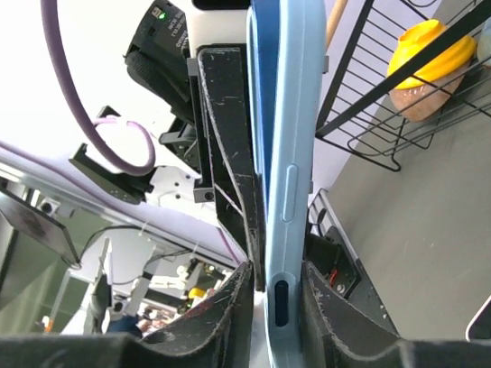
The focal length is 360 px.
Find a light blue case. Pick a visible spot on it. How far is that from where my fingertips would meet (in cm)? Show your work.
Where the fingertips would meet: pixel (277, 267), depth ≈ 14.9 cm
Light blue case: pixel (302, 17), depth ≈ 9.1 cm
Ahead = object depth - fingertip depth = 9.1 - 14.9 = -5.8 cm
Right of the fingertips ≈ 0.8 cm
Down from the fingertips ≈ -7.3 cm
Distance = sqrt(ahead^2 + right^2 + down^2) = sqrt((-5.8)^2 + 0.8^2 + (-7.3)^2) = 9.4 cm
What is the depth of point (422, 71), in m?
0.466
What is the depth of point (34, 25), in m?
0.713
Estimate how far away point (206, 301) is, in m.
0.102
